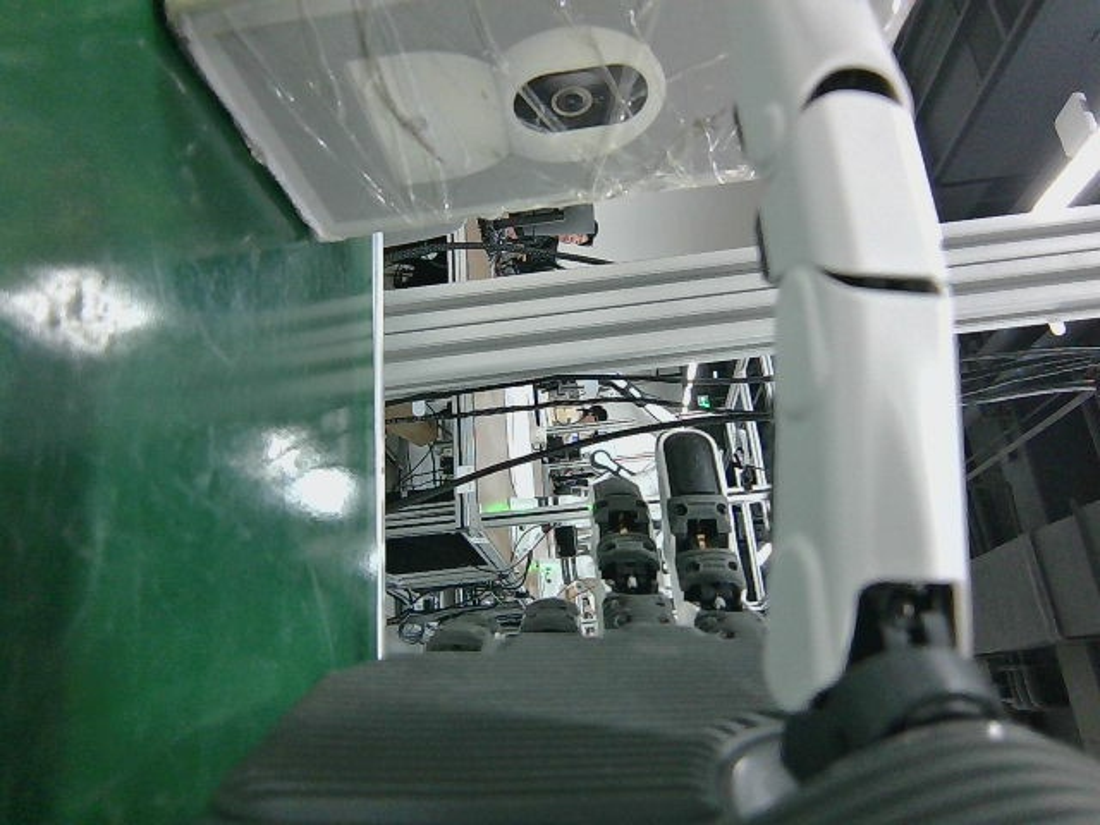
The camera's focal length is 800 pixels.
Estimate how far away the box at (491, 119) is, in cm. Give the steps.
Physical size ≈ 12.8 cm
Opposite edges: (234, 119), (721, 119)
Apparent size = 721 - 234 = 487 px
Distance from the camera = focal length · physical size / apparent size = 800 · 12.8 / 487 = 21.0 cm
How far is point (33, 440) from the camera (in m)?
0.118
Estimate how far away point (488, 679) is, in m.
0.092
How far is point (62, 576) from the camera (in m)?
0.121
